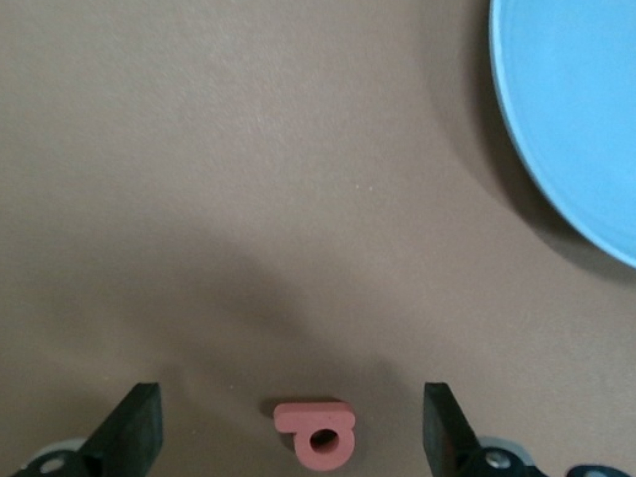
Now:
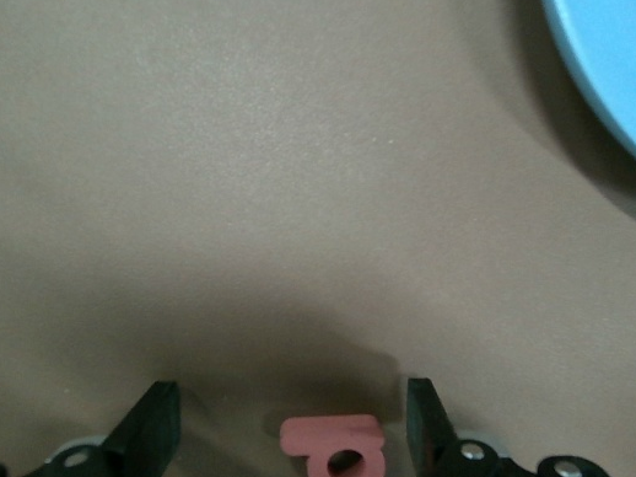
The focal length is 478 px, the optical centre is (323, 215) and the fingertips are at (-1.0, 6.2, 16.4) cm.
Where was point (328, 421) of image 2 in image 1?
[312, 406]
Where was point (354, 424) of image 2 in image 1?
[331, 409]
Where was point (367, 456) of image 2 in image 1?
[341, 434]
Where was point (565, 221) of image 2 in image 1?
[506, 255]
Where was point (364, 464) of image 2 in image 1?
[338, 440]
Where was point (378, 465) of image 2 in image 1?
[349, 441]
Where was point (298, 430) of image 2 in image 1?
[288, 413]
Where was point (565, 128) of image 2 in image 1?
[510, 182]
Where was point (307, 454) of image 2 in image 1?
[294, 431]
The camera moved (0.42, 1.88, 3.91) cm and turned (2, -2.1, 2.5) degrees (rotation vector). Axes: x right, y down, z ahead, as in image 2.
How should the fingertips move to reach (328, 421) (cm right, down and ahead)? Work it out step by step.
Match in image 1: (312, 406)
Lens distortion: small
With the camera's turn undone = (312, 406) rotated by (-2, 2.1, -2.5) degrees = (338, 426)
Disparity in x = 338 - 328 = 10 px
Pixels from centre = 338 - 323 = 15 px
Depth = (focal length * move right - pixels from centre * move ahead) / disparity = (478 * 0.42 - 15 * 3.91) / 10 = (200.76 - 58.65) / 10 = 142.11 / 10 = 14.2 cm
Right of the camera = (x - centre x) * depth / focal length = (328 - 323) * 14.2 / 478 = 0.1 cm
Down from the camera = (y - centre y) * depth / focal length = (421 - 215) * 14.2 / 478 = 6.1 cm
From the fingertips = (right, down, depth) - fingertips = (0.1, 6.1, 14.2) - (-1.0, 6.2, 16.4) = (1.1, -0.1, -2.2) cm
Between the fingers? yes
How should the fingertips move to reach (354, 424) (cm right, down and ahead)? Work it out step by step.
Match in image 1: (331, 409)
Lens distortion: small
With the camera's turn undone = (331, 409) rotated by (-2, 2.1, -2.5) degrees = (358, 428)
Disparity in x = 358 - 354 = 4 px, too small to triangulate
Depth ~ 14.7 cm
Right of the camera = (x - centre x) * depth / focal length = (354 - 323) * 14.7 / 478 = 1.0 cm
Down from the camera = (y - centre y) * depth / focal length = (424 - 215) * 14.7 / 478 = 6.4 cm
From the fingertips = (right, down, depth) - fingertips = (1.0, 6.4, 14.7) - (-1.0, 6.2, 16.4) = (2.0, 0.2, -1.7) cm
Between the fingers? yes
